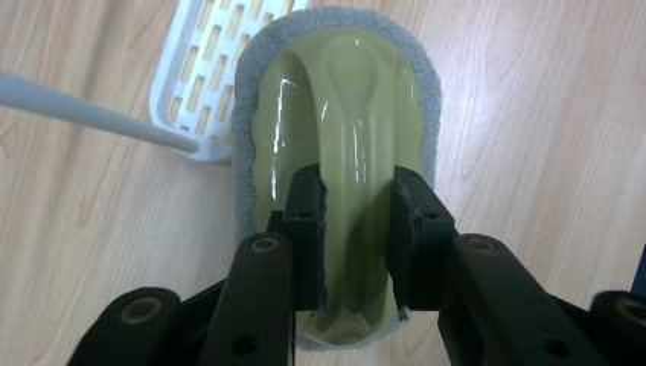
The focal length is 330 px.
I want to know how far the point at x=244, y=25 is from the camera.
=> 20.0 cm
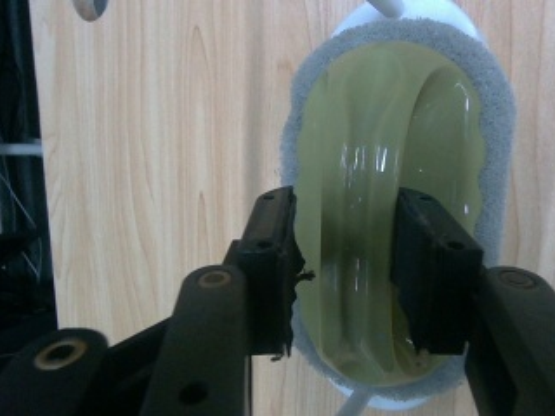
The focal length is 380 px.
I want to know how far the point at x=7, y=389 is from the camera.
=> 5.3 cm
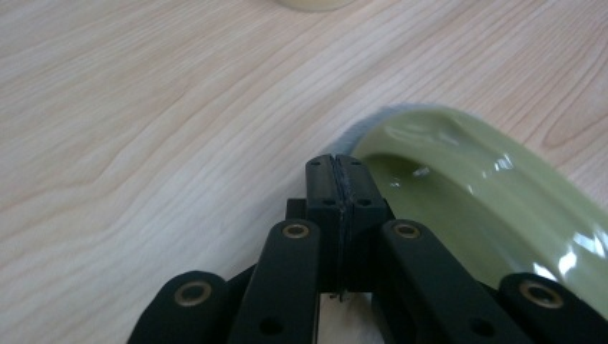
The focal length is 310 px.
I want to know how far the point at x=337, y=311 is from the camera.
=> 11.7 cm
